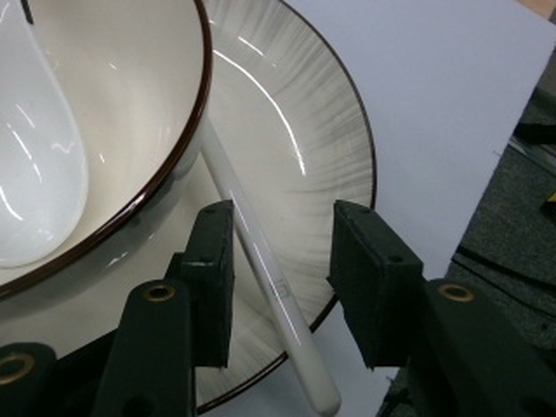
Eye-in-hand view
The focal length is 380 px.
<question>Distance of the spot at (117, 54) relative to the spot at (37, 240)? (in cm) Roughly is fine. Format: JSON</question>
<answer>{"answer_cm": 6}</answer>
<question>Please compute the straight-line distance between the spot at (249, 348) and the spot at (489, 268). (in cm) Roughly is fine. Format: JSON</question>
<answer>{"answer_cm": 97}</answer>
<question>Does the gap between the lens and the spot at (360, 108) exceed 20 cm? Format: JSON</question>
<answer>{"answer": false}</answer>
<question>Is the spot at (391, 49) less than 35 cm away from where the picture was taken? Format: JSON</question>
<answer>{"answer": true}</answer>
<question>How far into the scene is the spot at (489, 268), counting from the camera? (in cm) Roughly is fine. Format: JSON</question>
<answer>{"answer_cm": 92}</answer>
